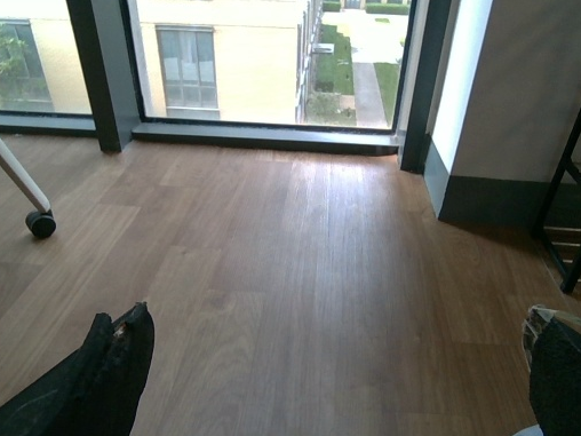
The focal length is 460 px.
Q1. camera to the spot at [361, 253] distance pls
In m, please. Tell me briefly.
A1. The depth is 0.928 m.

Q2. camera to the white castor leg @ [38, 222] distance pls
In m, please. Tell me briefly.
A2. The depth is 0.973 m.

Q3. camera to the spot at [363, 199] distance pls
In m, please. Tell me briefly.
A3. The depth is 1.120 m.

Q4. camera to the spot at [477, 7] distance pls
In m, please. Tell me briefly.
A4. The depth is 0.863 m.

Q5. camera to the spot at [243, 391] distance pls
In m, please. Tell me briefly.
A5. The depth is 0.655 m.

